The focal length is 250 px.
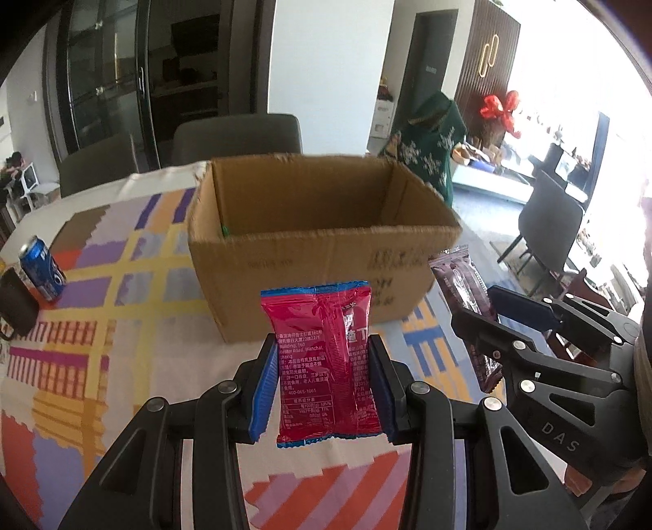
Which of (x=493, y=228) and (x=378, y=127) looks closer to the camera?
(x=493, y=228)

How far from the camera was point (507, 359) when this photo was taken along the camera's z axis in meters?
0.092

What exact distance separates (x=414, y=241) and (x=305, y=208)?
0.166m

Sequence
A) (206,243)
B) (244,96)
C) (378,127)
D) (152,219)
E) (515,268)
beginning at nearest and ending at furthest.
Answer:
1. (206,243)
2. (152,219)
3. (244,96)
4. (515,268)
5. (378,127)

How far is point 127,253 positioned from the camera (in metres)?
0.330

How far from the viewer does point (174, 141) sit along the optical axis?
1.738 ft

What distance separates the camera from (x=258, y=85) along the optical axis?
3.152 ft

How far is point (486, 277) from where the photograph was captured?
38.2cm

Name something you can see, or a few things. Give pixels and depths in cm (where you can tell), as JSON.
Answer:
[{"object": "tabletop", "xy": [82, 359]}, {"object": "red snack pack", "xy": [326, 363], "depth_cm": 11.0}]

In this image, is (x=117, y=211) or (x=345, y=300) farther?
(x=117, y=211)

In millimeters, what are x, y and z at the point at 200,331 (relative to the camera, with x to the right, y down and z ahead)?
(-144, 63, 265)

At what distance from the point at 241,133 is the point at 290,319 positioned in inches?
25.58

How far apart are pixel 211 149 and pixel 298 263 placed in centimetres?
58.8

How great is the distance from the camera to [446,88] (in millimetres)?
1754

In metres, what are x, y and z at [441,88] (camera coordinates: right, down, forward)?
(1.225, -1.949, 1.817)

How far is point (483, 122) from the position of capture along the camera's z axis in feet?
6.052

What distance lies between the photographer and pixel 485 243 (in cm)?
173.7

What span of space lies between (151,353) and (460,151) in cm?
252.0
